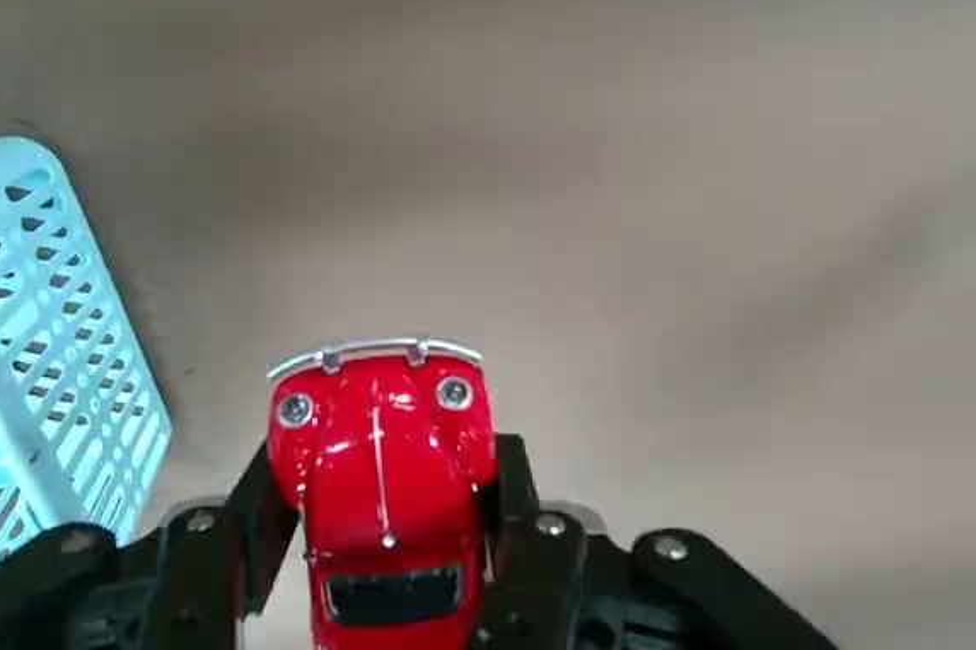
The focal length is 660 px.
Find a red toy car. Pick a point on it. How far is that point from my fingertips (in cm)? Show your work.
Where the fingertips would meet: at (397, 464), depth ≈ 15.6 cm
Red toy car: at (379, 432), depth ≈ 12.3 cm
Forward = object depth - fingertip depth = 12.3 - 15.6 = -3.3 cm
Right of the fingertips ≈ -0.2 cm
Down from the fingertips ≈ -1.7 cm
Distance = sqrt(forward^2 + right^2 + down^2) = sqrt((-3.3)^2 + (-0.2)^2 + (-1.7)^2) = 3.7 cm
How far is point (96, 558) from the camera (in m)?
0.099
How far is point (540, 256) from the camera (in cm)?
45.2
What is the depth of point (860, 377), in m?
0.492
